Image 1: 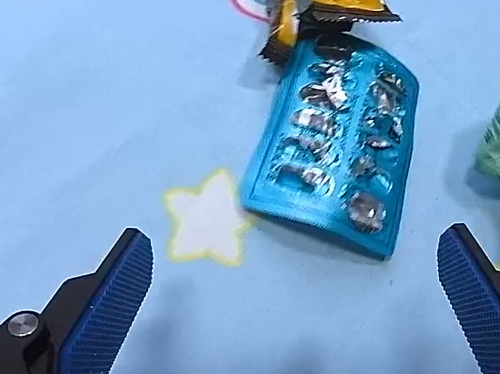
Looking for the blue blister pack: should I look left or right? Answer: Right.
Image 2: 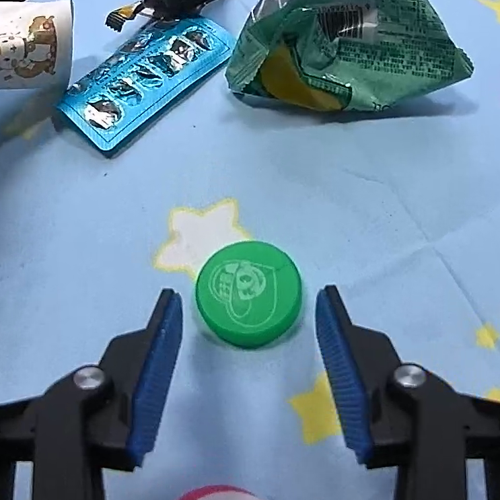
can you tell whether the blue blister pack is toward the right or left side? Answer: Left.
